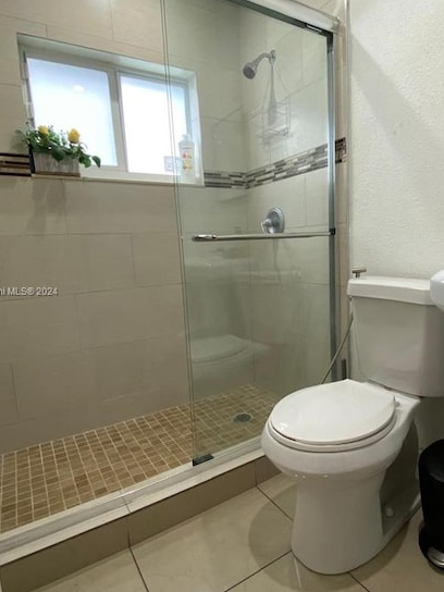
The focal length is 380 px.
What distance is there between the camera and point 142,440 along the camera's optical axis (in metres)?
1.89

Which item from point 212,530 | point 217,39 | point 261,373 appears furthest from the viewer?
point 261,373

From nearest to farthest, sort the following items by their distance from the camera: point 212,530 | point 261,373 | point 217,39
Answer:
1. point 212,530
2. point 217,39
3. point 261,373

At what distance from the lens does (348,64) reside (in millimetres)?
1520

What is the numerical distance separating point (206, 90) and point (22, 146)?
86 cm

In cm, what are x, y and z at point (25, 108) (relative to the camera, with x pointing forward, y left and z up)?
(182, 86, 84)

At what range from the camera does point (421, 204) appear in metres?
1.28

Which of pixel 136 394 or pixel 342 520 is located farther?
pixel 136 394

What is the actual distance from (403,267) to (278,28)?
1.20m

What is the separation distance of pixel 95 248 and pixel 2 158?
530 millimetres

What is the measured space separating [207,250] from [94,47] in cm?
117

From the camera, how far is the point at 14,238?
1835 millimetres

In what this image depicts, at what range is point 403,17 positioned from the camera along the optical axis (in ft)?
4.19

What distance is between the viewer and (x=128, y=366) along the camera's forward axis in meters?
2.11

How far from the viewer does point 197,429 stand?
163 centimetres

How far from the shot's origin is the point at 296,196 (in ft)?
5.87

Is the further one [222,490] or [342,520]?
[222,490]

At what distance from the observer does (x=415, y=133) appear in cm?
127

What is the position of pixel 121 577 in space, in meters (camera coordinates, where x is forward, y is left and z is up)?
(1.18, 0.29, -0.83)

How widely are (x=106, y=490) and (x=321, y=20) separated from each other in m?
2.03

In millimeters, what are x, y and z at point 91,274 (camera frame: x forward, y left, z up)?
(1997, 632, 108)

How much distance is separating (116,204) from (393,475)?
1744mm

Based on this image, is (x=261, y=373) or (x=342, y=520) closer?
(x=342, y=520)
